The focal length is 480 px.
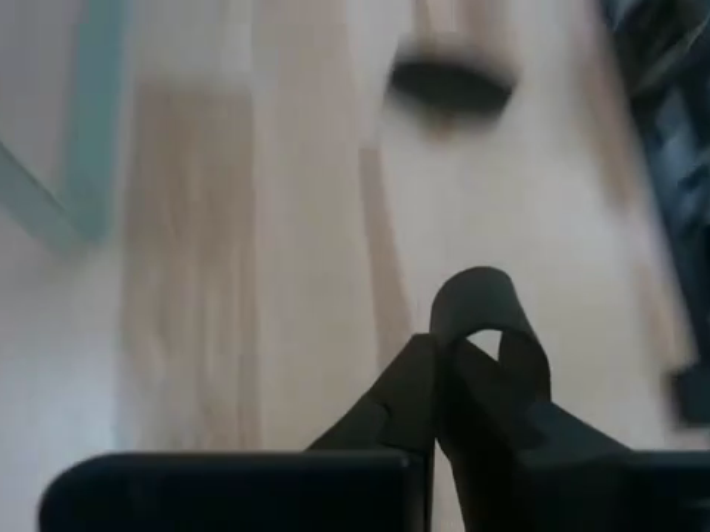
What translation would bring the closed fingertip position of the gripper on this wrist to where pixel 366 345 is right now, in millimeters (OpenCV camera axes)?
(-15, 10, 75)

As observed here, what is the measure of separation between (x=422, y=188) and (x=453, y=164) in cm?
2.0

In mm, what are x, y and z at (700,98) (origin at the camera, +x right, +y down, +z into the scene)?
(158, -77, 206)

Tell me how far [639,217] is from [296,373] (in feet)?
0.581

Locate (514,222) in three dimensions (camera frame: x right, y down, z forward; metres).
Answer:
(0.071, -0.020, 0.210)

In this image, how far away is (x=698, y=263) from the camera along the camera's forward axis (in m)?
0.220

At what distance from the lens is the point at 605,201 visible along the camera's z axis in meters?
0.221

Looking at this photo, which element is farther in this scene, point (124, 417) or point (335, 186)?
point (335, 186)

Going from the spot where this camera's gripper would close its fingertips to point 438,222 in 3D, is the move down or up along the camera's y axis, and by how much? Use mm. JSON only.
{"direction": "up", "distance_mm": 39}

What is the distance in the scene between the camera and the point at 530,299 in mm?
199

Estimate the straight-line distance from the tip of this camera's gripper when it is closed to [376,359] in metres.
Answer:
0.076

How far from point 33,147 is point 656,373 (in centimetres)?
26.7

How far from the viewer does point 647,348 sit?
0.200 m

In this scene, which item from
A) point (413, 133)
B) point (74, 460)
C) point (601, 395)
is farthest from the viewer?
point (413, 133)

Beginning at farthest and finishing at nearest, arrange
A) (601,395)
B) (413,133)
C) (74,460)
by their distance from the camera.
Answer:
(413,133) → (601,395) → (74,460)

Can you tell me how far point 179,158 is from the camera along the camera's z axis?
0.195 metres

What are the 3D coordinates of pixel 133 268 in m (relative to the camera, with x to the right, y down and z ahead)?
(-0.079, 0.001, 0.179)

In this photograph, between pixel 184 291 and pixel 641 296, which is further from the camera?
pixel 641 296

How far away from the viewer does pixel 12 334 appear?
0.167m

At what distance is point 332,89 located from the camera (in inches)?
8.52

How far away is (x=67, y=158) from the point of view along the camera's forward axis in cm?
18.8

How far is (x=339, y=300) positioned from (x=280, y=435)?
0.174 feet

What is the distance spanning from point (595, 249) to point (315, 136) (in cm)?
13.6

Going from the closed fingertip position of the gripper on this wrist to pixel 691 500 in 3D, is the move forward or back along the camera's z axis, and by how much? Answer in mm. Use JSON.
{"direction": "back", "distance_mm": 74}

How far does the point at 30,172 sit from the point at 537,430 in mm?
197

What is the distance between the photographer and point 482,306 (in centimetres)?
9.9

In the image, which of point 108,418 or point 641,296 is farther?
point 641,296
